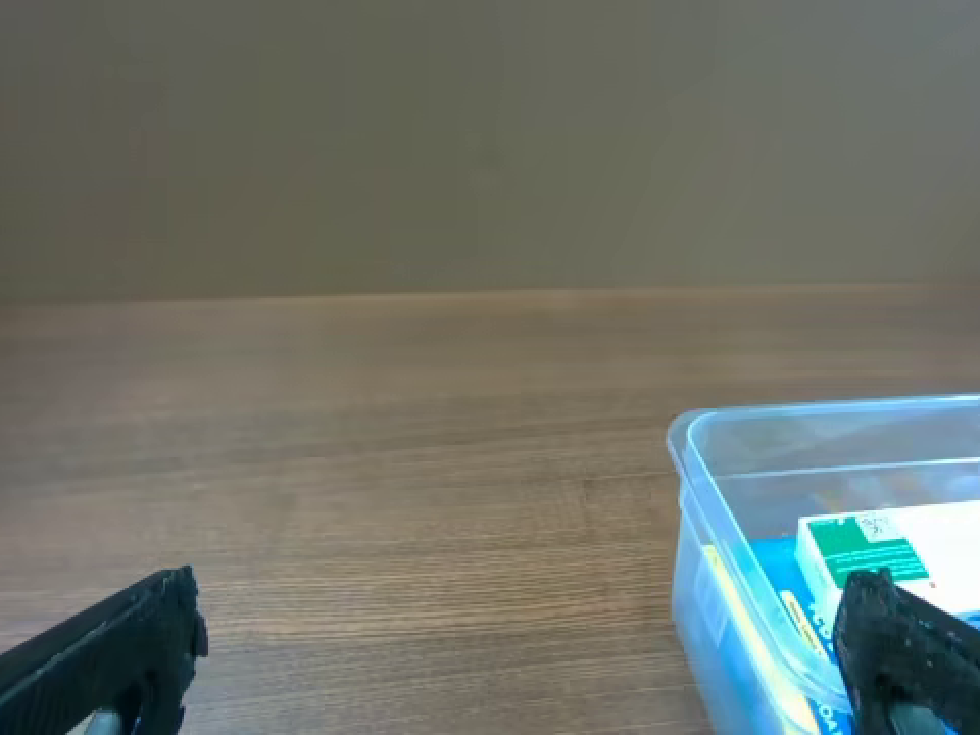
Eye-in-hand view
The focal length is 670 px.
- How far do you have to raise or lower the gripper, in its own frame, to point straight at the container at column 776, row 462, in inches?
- Down 3.7 inches
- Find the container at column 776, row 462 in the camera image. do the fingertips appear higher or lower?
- Lower
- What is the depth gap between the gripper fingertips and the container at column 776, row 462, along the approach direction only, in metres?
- 0.174 metres
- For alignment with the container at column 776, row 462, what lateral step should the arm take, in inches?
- Right 4.4 inches
